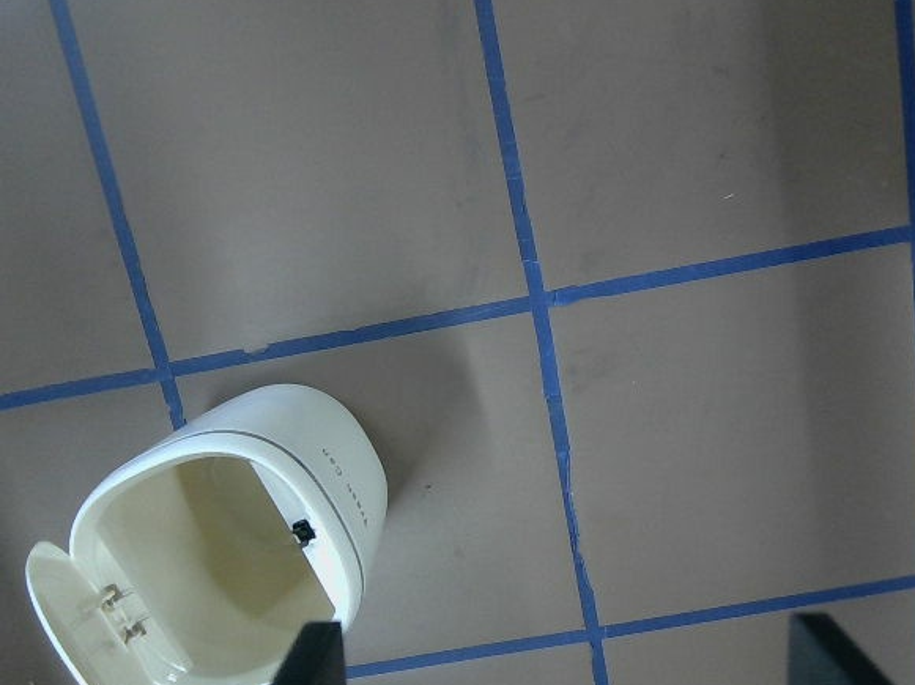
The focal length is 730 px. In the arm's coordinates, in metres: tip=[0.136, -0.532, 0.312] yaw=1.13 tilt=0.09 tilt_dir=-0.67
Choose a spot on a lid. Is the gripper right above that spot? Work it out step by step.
Lid: at (79, 624)
Going straight down, the gripper lands at: (537, 374)
Error right in the picture ~ -0.209 m
Error up in the picture ~ -0.083 m
Picture right, in the arm's axes = (cos(yaw), sin(yaw)) = (cos(1.13), sin(1.13)) = (0.427, 0.904)
Picture up, in the arm's axes = (-sin(yaw), cos(yaw)) = (-0.904, 0.427)
Move = error right * picture right + error up * picture up = -0.209 * (0.427, 0.904) + (-0.083) * (-0.904, 0.427) = (-0.014, -0.224) m
Goal = tip + move = (0.136, -0.532) + (-0.014, -0.224) = (0.122, -0.756) m
Length of the move = sqrt((-0.014)**2 + (-0.224)**2) = 0.224 m
Lined up (within 0.02 m)? 0.224 >= 0.02, so no
